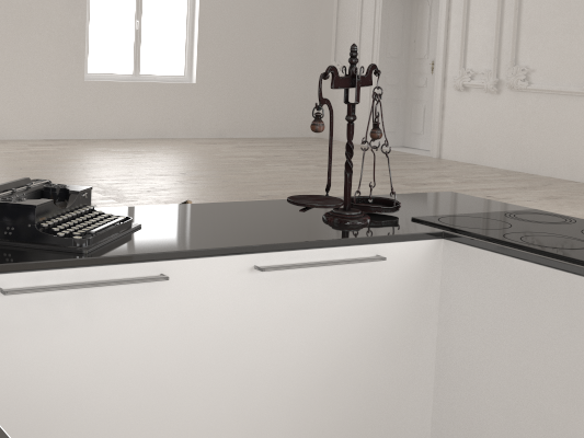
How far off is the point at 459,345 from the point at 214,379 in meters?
0.69

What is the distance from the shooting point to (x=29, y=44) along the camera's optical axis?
41.7ft

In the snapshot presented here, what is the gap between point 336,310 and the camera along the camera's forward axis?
8.04 ft

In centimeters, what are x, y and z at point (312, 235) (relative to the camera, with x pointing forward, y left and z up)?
(244, -5, -4)

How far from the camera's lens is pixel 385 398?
259cm

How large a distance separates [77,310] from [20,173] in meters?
7.92

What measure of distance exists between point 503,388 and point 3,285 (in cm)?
125

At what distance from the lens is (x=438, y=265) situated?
2.62m

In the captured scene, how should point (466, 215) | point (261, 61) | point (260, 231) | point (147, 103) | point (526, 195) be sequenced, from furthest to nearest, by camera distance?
point (261, 61), point (147, 103), point (526, 195), point (466, 215), point (260, 231)

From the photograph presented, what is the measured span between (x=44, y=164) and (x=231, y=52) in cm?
492

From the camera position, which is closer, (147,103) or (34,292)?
(34,292)

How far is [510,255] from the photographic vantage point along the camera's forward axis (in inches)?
96.3

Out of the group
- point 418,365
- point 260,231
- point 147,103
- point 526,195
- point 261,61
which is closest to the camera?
point 260,231

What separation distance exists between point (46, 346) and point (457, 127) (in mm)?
11437

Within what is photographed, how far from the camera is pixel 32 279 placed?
1976 mm

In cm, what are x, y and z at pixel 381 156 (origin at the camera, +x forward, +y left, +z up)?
(1323, -121, 86)

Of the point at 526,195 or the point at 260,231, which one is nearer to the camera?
the point at 260,231

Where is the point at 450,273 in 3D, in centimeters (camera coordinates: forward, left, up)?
(260, -41, -14)

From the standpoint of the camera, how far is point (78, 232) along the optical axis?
7.05 ft

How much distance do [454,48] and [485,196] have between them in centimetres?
376

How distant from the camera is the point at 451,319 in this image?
2.61m

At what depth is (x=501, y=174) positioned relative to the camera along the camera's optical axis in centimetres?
1180

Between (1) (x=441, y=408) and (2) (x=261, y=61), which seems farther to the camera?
(2) (x=261, y=61)
